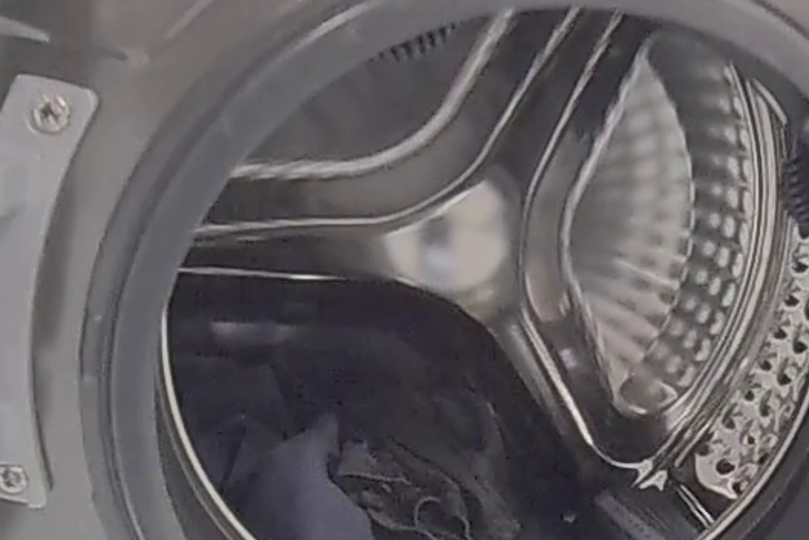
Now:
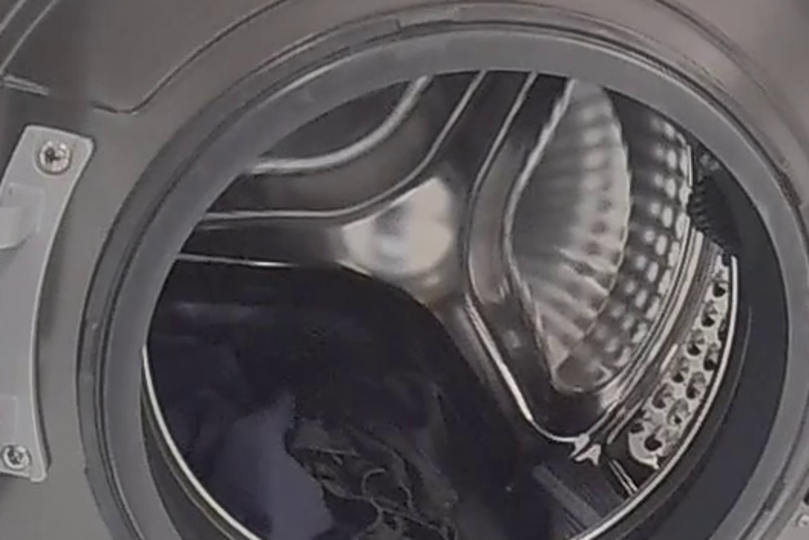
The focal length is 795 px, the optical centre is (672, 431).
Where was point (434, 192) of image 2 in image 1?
[483, 199]
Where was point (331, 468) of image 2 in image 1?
[380, 497]
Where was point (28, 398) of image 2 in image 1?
[23, 407]
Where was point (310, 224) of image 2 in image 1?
[351, 234]
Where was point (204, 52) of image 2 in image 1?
out of view
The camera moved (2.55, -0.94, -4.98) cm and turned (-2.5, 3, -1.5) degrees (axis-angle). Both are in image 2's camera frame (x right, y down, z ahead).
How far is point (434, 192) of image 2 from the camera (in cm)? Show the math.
Match in image 1: (483, 199)
Lens distortion: too large to triangulate
Depth by eye: about 53.4 cm
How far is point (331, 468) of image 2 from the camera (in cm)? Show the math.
Match in image 1: (380, 497)
Lens distortion: too large to triangulate
Depth by eye: about 46.3 cm
